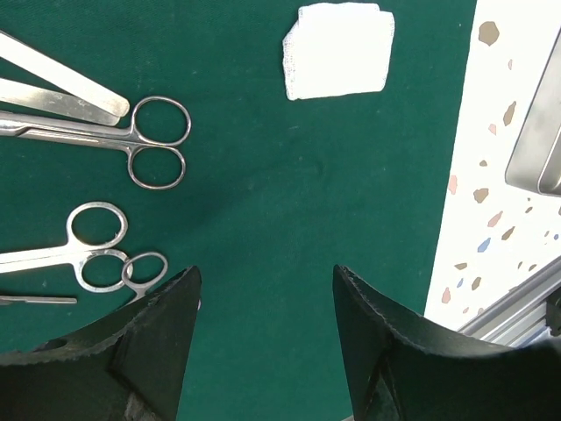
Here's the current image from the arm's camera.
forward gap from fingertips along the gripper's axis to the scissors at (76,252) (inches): 0.9
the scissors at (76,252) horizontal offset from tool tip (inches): 4.0 to the left
